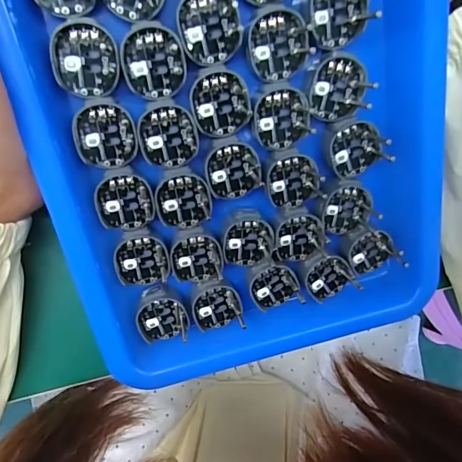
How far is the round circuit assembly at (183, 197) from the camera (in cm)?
18.7
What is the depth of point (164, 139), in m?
0.17
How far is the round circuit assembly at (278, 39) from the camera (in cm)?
16.9
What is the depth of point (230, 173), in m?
0.18
